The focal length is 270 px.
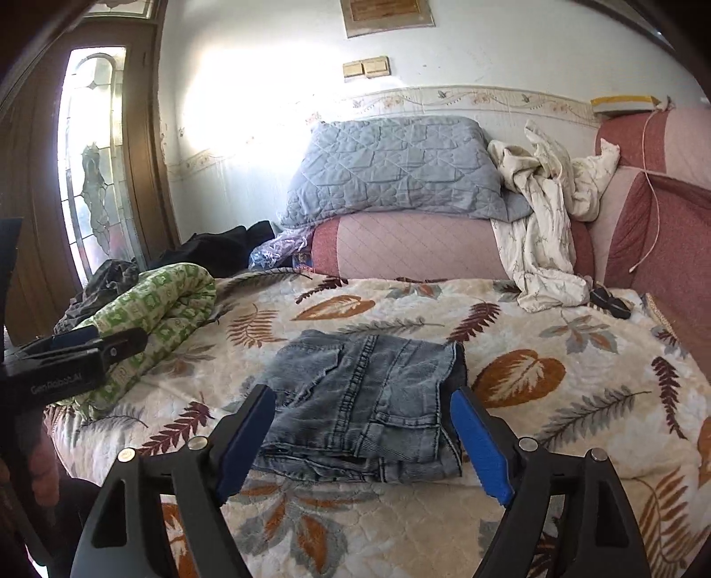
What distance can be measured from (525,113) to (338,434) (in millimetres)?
1044

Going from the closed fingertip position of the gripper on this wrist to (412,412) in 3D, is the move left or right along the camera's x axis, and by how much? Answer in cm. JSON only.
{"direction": "right", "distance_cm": 4.8}

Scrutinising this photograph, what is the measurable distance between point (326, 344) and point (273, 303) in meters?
0.340

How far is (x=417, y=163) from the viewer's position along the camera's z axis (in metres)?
0.600

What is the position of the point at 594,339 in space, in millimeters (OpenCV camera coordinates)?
(421, 46, 356)

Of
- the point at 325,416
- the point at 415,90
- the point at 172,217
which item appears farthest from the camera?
the point at 172,217

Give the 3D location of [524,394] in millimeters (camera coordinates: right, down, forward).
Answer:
(219, 108, 306)

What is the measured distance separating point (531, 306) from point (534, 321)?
0.164 ft

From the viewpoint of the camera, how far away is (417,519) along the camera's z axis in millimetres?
192

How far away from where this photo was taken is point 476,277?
0.633 metres

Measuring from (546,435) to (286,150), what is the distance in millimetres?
1138

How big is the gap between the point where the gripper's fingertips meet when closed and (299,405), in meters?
0.151

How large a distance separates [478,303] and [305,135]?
0.855 metres

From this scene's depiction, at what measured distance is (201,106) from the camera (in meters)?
0.869

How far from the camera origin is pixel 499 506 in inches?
7.17

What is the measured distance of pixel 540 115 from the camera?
58.9 centimetres

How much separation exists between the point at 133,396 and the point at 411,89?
1137 mm

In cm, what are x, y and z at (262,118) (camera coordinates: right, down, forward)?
(-39.8, -79.8, 85.7)

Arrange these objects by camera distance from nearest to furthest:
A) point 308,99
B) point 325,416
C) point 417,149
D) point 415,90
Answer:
point 325,416, point 417,149, point 415,90, point 308,99

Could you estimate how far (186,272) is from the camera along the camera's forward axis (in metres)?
0.548

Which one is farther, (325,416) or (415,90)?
(415,90)

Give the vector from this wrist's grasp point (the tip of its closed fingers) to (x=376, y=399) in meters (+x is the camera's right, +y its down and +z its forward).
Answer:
(0.017, 0.053, 0.149)

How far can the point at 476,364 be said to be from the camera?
0.376 m

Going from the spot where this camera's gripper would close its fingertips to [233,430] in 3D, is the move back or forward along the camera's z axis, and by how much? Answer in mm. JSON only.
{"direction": "back", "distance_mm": 49}

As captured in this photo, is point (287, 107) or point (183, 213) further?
point (183, 213)

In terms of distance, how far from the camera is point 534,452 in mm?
65

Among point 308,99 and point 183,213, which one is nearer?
point 308,99
